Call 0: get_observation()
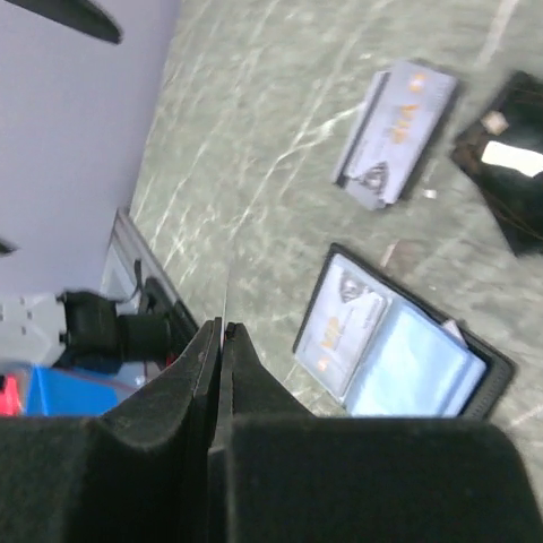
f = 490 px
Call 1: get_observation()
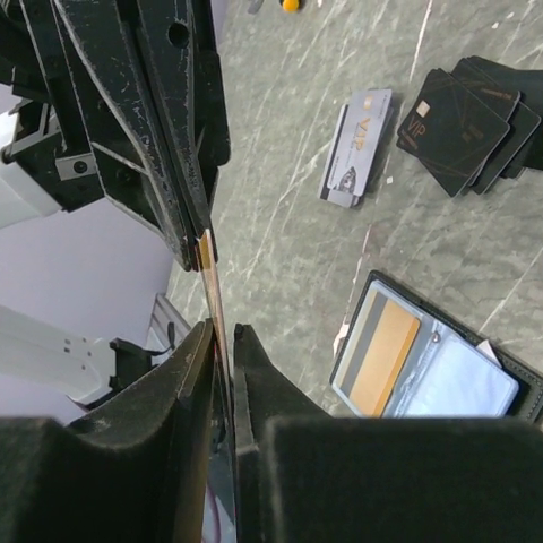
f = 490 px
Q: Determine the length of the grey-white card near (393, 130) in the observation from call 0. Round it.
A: 10 cm
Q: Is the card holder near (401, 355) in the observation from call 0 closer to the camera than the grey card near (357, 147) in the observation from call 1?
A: Yes
